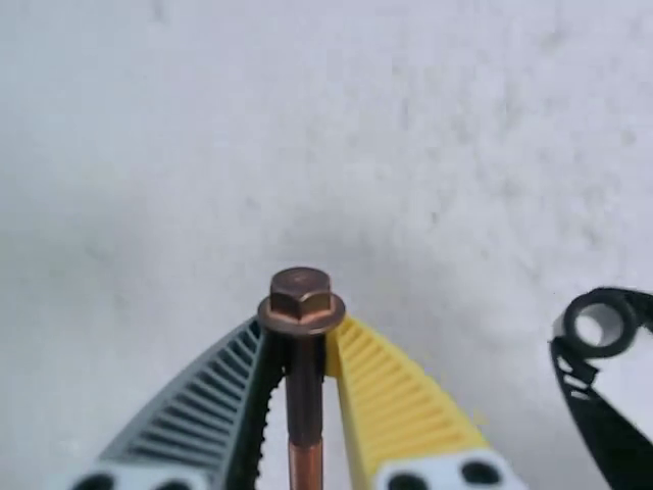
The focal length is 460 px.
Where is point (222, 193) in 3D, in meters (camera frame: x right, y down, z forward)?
(-0.056, -0.029, 0.246)

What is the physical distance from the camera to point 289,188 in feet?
0.805

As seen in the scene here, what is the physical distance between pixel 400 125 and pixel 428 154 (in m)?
0.021

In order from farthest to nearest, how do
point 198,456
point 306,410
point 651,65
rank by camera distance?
point 651,65
point 306,410
point 198,456

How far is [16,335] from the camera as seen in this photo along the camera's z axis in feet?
0.822

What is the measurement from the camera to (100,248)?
24.8cm

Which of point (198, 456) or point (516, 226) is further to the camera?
point (516, 226)

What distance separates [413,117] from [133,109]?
14.9cm

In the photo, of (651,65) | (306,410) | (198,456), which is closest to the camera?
(198,456)

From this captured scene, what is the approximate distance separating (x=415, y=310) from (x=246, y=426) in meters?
0.172

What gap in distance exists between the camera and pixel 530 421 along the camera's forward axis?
24.6 cm

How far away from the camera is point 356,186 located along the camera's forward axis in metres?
0.245

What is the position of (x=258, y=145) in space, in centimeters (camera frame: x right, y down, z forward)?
(-3.7, -5.4, 24.5)

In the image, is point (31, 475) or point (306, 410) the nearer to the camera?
point (306, 410)

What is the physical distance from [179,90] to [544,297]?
22.2 centimetres

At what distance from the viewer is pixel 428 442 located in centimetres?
8.2

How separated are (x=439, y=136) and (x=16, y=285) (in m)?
0.240

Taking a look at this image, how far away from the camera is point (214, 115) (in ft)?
0.804

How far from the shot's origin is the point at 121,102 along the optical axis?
246mm

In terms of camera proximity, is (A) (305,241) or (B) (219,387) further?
(A) (305,241)

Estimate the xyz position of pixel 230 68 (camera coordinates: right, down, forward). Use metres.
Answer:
(-0.052, -0.095, 0.244)

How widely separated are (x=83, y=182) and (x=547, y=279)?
0.826 feet

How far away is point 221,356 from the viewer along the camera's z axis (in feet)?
0.342
